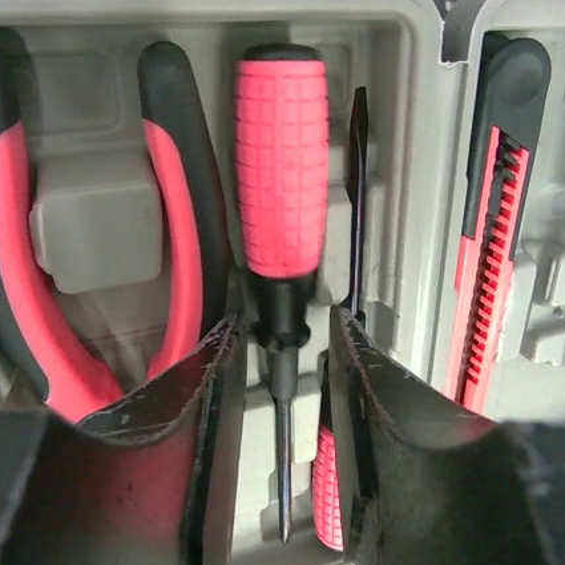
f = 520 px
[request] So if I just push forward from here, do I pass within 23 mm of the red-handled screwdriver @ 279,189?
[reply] No.
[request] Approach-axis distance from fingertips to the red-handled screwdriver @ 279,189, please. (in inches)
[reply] 0.4 in.
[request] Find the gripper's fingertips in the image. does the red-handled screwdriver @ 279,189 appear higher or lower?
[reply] Higher.
